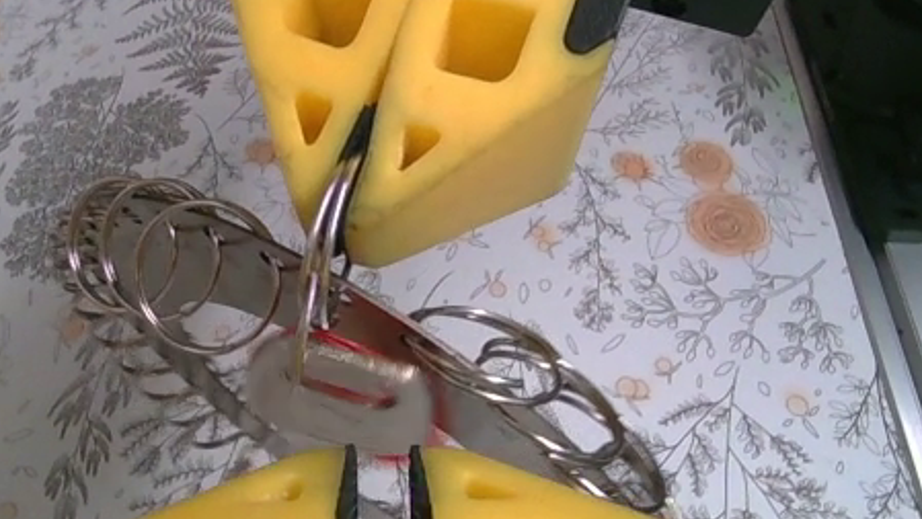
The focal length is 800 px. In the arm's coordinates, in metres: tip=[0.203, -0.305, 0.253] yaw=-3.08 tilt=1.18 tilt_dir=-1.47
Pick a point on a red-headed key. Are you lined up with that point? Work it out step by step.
Red-headed key: pixel (366, 372)
Going straight down, the gripper lands: below the picture
Error right in the picture ≈ -0.003 m
Error up in the picture ≈ 0.019 m
Picture right, in the arm's axes = (cos(yaw), sin(yaw)) = (cos(-3.08), sin(-3.08)) = (-0.998, -0.062)
Picture up, in the arm's axes = (-sin(yaw), cos(yaw)) = (0.062, -0.998)
Move = error right * picture right + error up * picture up = -0.003 * (-0.998, -0.062) + 0.019 * (0.062, -0.998) = (0.004, -0.019) m
Goal = tip + move = (0.203, -0.305) + (0.004, -0.019) = (0.207, -0.324) m
Length of the move = sqrt(0.004^2 + (-0.019)^2) = 0.019 m
Lined up (within 0.02 m)? 0.019 < 0.02, so yes
